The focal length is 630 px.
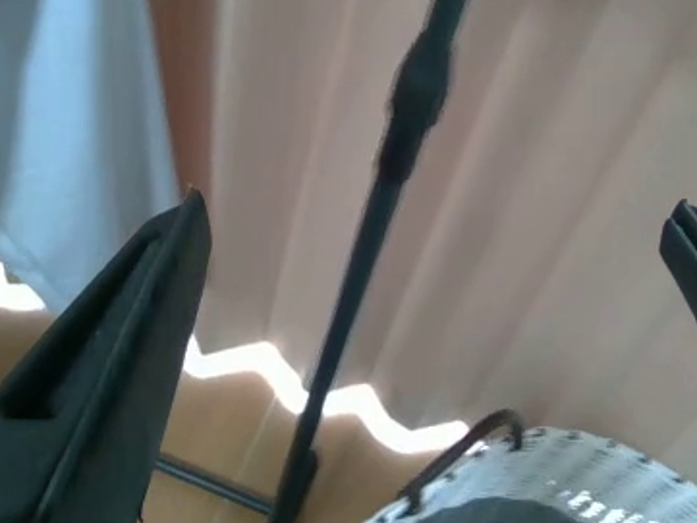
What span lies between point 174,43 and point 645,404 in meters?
0.876

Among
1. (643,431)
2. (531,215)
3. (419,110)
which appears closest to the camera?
(419,110)

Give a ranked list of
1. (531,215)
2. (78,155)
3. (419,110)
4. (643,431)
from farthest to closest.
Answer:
(643,431) → (531,215) → (78,155) → (419,110)

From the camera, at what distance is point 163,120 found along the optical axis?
0.704m

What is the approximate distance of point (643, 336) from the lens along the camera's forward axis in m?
0.883

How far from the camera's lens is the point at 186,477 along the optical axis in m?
0.933

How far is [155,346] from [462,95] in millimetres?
673

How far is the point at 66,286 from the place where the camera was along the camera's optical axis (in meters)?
0.761

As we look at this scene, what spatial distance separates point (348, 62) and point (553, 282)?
414mm

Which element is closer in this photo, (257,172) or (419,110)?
(419,110)

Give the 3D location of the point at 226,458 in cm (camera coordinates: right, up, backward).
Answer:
(-19.0, -31.4, -101.6)

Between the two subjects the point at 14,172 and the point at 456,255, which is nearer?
the point at 14,172

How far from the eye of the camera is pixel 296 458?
2.389 ft

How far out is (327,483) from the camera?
1.021m

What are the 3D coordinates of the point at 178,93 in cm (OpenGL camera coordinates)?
(-21.8, 21.9, -82.6)

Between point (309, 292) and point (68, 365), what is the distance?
3.083 ft

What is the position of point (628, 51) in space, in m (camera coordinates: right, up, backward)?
(0.298, 0.223, -0.635)

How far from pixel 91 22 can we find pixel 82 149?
0.134 meters

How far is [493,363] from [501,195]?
33.6cm

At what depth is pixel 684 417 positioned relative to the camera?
0.970 meters

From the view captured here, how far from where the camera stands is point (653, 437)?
3.351 ft

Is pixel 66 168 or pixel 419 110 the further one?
pixel 66 168

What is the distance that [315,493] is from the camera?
100.7 cm
